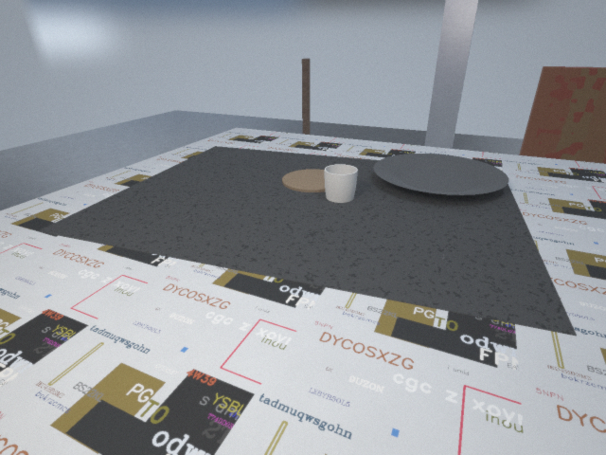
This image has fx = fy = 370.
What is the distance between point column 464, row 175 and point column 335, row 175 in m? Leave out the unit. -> 0.238
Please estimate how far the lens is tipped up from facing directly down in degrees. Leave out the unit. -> 63
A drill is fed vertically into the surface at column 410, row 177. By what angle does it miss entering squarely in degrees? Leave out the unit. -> 0
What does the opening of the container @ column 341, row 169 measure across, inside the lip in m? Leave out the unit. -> 0.042
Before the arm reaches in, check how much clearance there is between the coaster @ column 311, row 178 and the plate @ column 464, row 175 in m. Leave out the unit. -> 0.049
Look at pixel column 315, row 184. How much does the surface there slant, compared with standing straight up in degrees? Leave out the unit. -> 90
